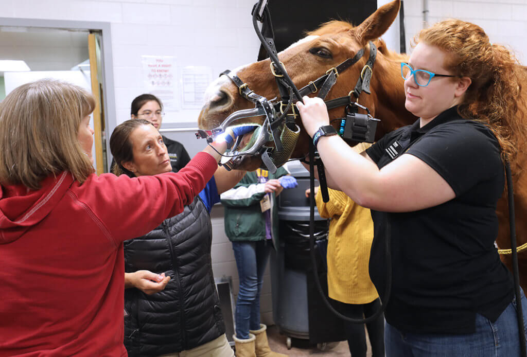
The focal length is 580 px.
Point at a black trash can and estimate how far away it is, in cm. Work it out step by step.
Pixel: (299, 269)
Endpoints: (291, 164), (306, 338)
Span in the image = sqrt((306 - 291)**2 + (338 - 164)**2) = 175 px
Physical span ~ 105.3 cm
Depth = focal length * physical span / span in the image = 580 * 105.3 / 175 = 349.0 cm
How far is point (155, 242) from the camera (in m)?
1.958
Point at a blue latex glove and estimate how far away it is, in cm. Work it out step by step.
Pixel: (237, 132)
Endpoints: (225, 139), (257, 125)
Span in the image = sqrt((257 - 225)**2 + (139 - 125)**2) = 35 px
Physical span ~ 10.0 cm
Depth = focal length * physical span / span in the image = 580 * 10.0 / 35 = 165.7 cm
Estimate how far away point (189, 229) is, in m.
2.005
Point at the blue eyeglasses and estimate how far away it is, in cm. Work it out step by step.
Pixel: (419, 74)
Endpoints: (400, 71), (456, 76)
Span in the image = sqrt((456 - 400)**2 + (76 - 71)**2) = 56 px
Physical span ~ 14.3 cm
Depth = focal length * physical span / span in the image = 580 * 14.3 / 56 = 148.1 cm
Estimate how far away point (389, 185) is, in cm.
135.9
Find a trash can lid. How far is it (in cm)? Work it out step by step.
Pixel: (297, 214)
Endpoints: (278, 212), (325, 218)
Span in the image = sqrt((325 - 278)**2 + (218 - 212)**2) = 47 px
Physical span ~ 27.9 cm
Depth = focal length * physical span / span in the image = 580 * 27.9 / 47 = 344.3 cm
